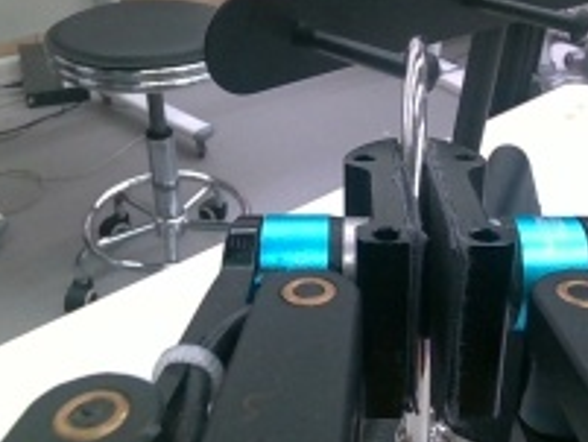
The point at (270, 200) appears at a camera distance of 153cm.
From the lens, the point at (320, 48) is about 15cm away.
Seen from the camera, the point at (156, 136) lies at a depth of 114cm.
In this image, the point at (288, 168) is behind the point at (317, 27) by roughly 149cm.
The depth at the point at (548, 422) is 7cm.
Relative to the camera, the point at (566, 323) sits at a depth of 7cm.
